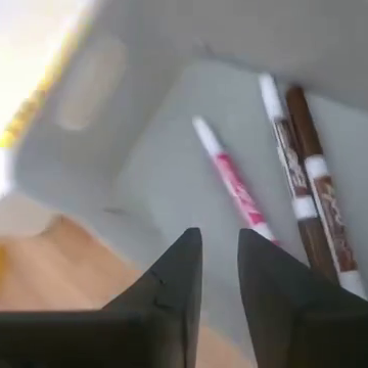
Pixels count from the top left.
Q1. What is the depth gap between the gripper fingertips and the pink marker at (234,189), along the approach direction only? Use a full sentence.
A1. To be level with the pink marker at (234,189), the gripper must still advance 8.7 cm.

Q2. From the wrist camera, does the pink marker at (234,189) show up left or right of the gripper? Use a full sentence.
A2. To bring the tool in line with the pink marker at (234,189), nudge it right.

